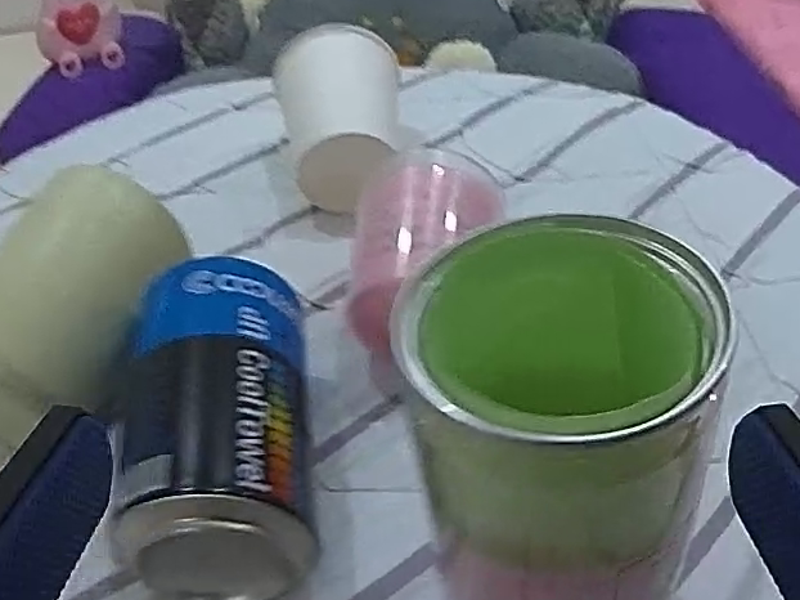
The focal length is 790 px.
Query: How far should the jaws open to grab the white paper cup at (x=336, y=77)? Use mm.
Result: 58 mm
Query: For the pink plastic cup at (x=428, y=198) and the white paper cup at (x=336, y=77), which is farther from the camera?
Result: the white paper cup
